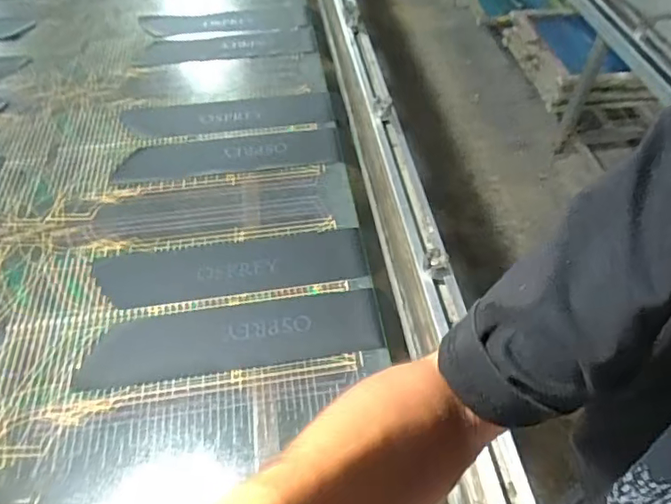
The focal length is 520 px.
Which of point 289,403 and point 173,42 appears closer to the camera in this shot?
point 289,403

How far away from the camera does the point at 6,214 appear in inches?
35.37

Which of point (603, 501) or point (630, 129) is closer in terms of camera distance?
point (603, 501)

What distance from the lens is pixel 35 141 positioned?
1.015 m

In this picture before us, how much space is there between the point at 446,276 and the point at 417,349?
0.118 m

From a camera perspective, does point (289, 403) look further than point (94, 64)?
No

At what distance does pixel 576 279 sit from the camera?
249 mm

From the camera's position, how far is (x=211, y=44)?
1233mm

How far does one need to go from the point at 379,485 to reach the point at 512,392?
0.093m

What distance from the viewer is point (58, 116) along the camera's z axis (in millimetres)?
1057

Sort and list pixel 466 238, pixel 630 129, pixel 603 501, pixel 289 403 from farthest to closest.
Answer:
pixel 630 129, pixel 466 238, pixel 289 403, pixel 603 501

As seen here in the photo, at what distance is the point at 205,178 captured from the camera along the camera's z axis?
3.066ft

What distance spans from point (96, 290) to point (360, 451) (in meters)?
0.707

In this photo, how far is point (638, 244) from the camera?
239mm

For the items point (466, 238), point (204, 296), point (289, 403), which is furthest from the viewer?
point (466, 238)

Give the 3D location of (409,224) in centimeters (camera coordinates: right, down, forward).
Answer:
(11.7, -4.4, 81.8)

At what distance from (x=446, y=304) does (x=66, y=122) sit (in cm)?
81.7

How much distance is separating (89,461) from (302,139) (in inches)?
25.08

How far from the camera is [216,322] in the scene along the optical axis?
30.18 inches

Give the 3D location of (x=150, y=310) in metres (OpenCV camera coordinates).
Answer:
(-0.274, 0.087, 0.780)

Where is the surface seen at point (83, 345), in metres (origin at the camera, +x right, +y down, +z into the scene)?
(-0.356, 0.131, 0.748)

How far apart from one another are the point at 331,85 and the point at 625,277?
0.994m

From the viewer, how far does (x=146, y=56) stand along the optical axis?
123.2 cm
